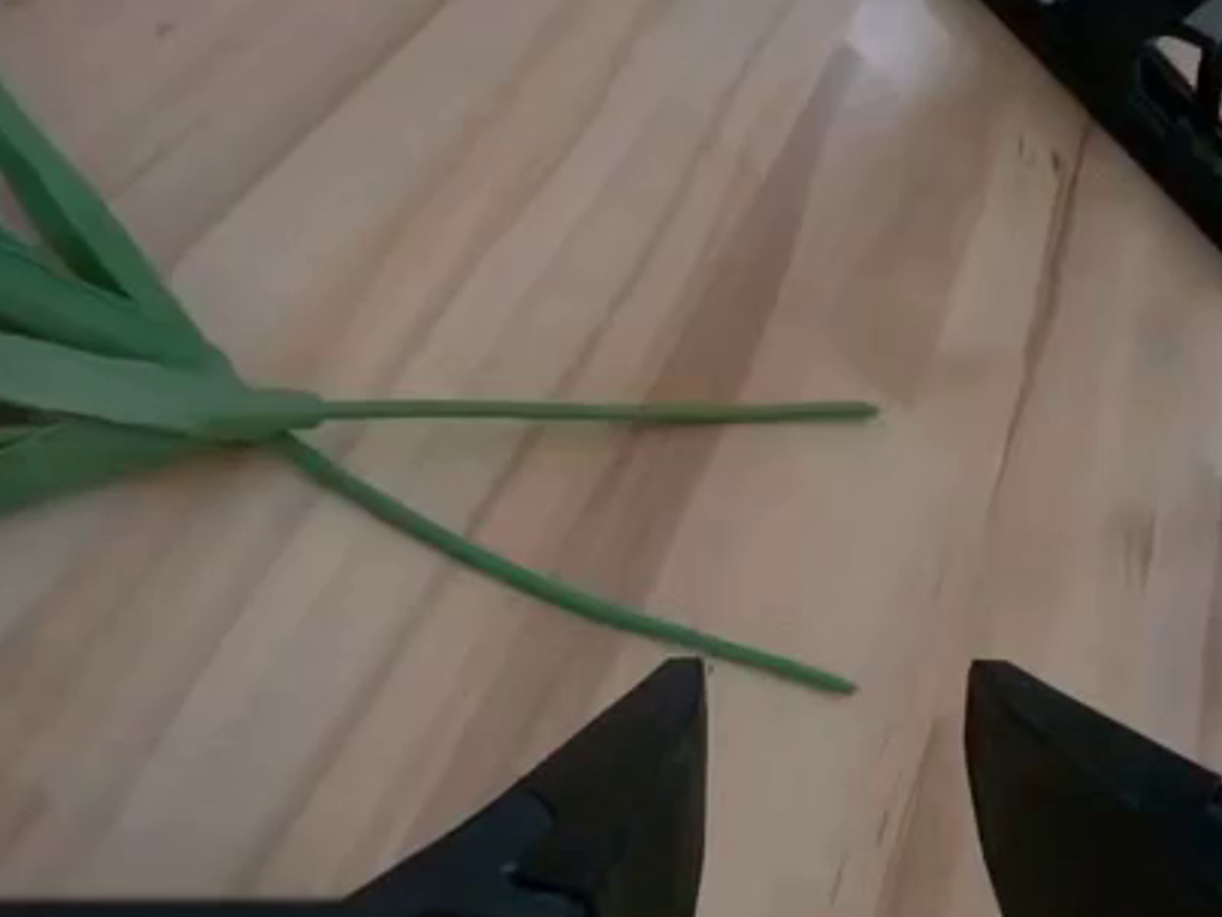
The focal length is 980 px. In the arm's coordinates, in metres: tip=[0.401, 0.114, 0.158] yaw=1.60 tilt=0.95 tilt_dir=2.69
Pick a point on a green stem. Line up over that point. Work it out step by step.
Green stem: pixel (561, 594)
Going straight down, the gripper lands at: (438, 875)
Gap right in the picture ≈ 0.021 m
Gap up in the picture ≈ 0.073 m
Picture right, in the arm's axes = (cos(yaw), sin(yaw)) = (cos(1.60), sin(1.60)) = (-0.029, 1.000)
Picture up, in the arm's axes = (-sin(yaw), cos(yaw)) = (-1.000, -0.029)
Move = gap right × picture right + gap up × picture up = 0.021 × (-0.029, 1.000) + 0.073 × (-1.000, -0.029) = (-0.074, 0.019) m
Goal = tip + move = (0.401, 0.114) + (-0.074, 0.019) = (0.327, 0.133) m
Distance to move = √((-0.074)² + 0.019²) = 0.076 m
Already lined up (within 0.02 m)? 0.076 ≥ 0.02, so no
